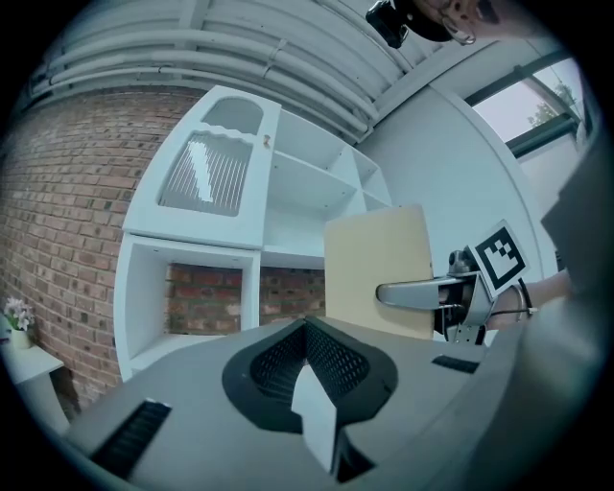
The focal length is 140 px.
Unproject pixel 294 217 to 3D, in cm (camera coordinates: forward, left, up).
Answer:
(67.5, 6.2, 13.6)

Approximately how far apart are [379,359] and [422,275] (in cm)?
15.2

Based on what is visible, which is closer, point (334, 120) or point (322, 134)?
point (322, 134)

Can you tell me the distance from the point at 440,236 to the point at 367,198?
587 mm

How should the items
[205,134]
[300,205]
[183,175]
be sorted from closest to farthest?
[183,175], [205,134], [300,205]

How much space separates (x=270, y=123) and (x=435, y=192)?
3.505 feet

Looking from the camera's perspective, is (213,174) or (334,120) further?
(334,120)

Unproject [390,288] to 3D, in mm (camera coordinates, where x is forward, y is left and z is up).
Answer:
(163, -105, -53)

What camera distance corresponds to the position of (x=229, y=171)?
31.0 cm

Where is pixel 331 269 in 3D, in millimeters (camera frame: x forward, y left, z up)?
(237, -41, -40)

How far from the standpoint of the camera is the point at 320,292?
0.734m

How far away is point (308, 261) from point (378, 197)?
656mm

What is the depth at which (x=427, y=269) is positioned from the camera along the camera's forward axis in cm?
15.2

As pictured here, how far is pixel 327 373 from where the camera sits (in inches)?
2.89

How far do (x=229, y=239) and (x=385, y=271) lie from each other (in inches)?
11.01

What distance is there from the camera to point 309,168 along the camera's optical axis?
18.79 inches

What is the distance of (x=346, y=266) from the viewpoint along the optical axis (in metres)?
0.220

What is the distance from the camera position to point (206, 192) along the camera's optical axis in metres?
0.273

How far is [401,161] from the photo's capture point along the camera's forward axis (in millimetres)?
984

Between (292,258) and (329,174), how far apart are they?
0.351m

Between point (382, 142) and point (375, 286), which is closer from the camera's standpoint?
point (375, 286)

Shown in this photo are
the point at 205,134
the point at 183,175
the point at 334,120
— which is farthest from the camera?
the point at 334,120

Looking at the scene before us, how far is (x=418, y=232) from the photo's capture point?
171 mm
